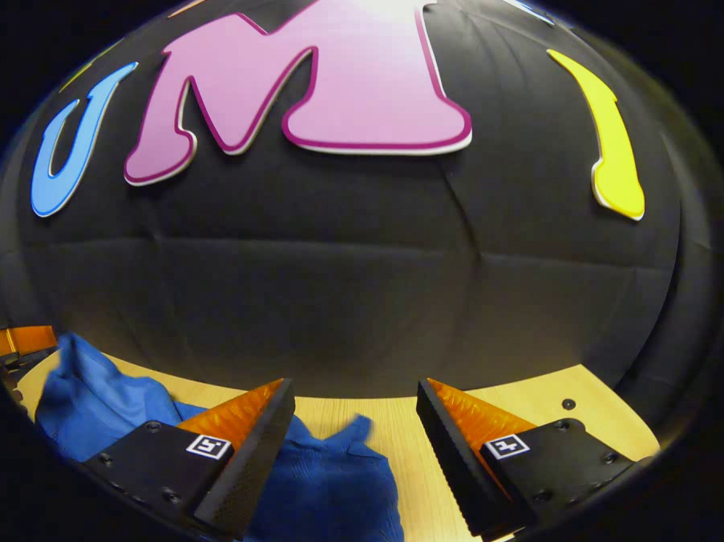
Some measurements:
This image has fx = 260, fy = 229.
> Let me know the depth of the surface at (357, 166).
182 mm
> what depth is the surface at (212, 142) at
172 mm
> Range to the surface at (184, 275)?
219 mm
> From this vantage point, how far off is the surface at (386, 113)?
162 mm
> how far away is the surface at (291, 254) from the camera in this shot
211 mm
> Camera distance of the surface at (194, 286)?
224 mm
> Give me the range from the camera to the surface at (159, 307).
235 mm
